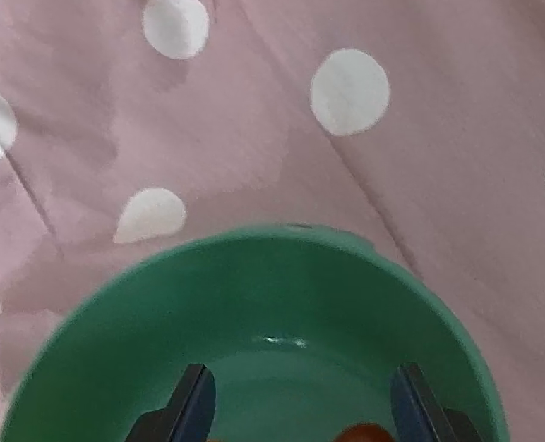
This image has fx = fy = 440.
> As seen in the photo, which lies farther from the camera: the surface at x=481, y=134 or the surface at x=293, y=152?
the surface at x=293, y=152
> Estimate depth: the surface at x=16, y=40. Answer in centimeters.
approximately 29.6 cm
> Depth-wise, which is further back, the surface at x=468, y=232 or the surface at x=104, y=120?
the surface at x=104, y=120
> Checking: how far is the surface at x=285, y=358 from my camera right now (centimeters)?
approximately 22.9 cm
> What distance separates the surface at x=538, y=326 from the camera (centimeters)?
approximately 21.8 cm
